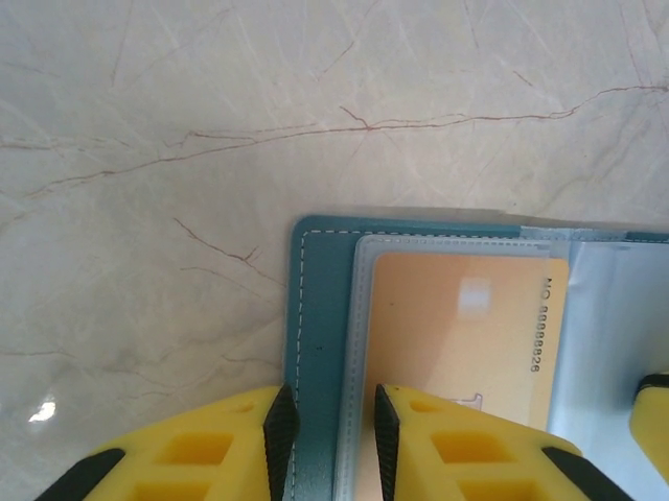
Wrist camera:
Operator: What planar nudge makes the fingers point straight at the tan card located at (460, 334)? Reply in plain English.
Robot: Slide 31 millimetres to the right and 11 millimetres up.
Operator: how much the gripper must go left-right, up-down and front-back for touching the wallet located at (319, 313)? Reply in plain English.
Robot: Approximately 3 millimetres to the left, 19 millimetres up and 9 millimetres forward.
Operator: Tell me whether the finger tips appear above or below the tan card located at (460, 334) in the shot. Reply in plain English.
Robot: In the shot, the finger tips are below the tan card located at (460, 334).
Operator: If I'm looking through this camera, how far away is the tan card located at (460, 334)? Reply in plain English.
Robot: Estimated at 99 millimetres.
